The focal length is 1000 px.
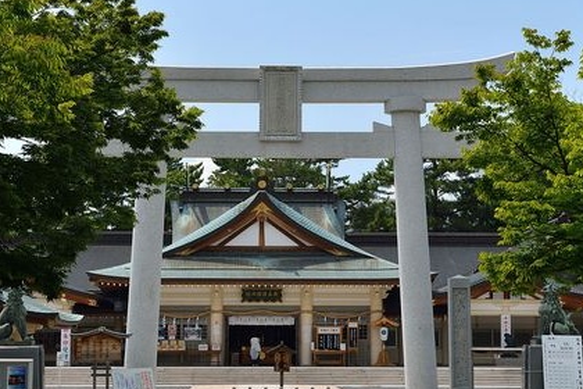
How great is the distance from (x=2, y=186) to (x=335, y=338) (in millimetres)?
32244

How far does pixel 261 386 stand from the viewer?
115ft

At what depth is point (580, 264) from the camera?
14.1 meters

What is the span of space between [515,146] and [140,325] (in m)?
8.85

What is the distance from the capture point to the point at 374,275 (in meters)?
41.2

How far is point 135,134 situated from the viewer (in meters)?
14.7

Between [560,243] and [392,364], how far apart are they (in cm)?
2894

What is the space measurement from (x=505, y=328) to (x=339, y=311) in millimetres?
7163

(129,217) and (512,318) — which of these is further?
(512,318)

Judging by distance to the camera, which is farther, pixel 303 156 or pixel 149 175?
pixel 303 156

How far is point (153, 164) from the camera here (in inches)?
587

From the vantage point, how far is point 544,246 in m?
14.2

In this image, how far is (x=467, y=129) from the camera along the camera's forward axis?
52.2ft

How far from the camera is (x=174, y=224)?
4861 cm

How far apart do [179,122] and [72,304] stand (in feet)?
94.4

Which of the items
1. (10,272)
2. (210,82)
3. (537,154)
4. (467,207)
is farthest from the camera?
(467,207)

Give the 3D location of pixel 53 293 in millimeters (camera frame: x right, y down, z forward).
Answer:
(-3326, 1387, 13905)

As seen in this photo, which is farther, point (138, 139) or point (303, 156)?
point (303, 156)

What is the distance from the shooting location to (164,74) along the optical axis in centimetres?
2025

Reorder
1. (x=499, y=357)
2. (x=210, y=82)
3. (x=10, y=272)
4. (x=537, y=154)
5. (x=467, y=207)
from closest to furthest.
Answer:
(x=10, y=272), (x=537, y=154), (x=210, y=82), (x=499, y=357), (x=467, y=207)

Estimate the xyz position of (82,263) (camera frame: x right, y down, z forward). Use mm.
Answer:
(-10096, 3320, 48106)

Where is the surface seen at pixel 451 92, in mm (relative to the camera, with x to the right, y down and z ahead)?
(3357, -2140, 21025)

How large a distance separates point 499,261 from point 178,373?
25.4 metres
